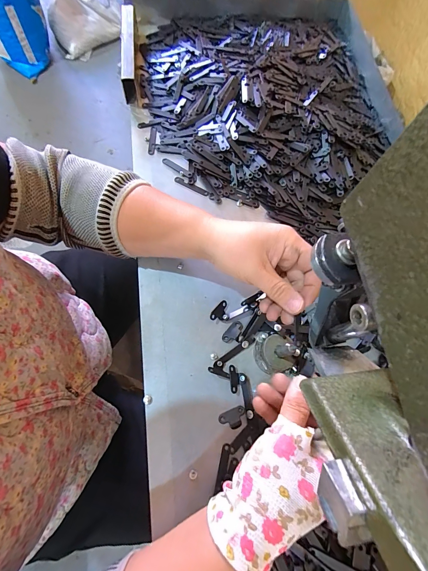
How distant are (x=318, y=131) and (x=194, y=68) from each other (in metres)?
0.222

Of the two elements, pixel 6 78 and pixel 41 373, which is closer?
pixel 41 373

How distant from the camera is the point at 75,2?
1463mm

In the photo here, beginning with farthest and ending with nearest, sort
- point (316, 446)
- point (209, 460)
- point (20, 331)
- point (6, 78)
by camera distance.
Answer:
point (6, 78) → point (209, 460) → point (20, 331) → point (316, 446)

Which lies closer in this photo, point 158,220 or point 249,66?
point 158,220

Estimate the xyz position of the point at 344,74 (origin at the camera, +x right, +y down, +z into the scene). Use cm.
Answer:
(21.8, -35.2, 46.5)

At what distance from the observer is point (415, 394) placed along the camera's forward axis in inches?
3.22

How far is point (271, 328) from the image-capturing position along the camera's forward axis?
32.6cm

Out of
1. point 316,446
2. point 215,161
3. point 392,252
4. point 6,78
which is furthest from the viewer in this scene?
point 6,78

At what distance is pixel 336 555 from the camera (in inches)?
10.11

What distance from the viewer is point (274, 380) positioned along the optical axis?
0.247 meters

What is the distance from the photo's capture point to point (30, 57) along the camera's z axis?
1.427 metres

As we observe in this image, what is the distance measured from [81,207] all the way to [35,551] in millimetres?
414

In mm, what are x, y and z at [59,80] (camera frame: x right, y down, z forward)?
(-845, -1121, 1519)

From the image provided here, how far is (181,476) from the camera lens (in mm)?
277

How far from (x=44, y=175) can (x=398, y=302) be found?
0.333 metres

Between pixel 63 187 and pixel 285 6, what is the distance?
0.561m

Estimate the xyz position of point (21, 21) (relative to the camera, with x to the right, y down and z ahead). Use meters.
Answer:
(-0.907, -1.241, 1.310)

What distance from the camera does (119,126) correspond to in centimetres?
150.3

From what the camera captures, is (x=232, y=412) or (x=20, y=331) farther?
(x=232, y=412)

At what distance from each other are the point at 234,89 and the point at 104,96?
1.424 m

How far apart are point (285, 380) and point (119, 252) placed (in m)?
0.224

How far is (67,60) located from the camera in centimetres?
151.9
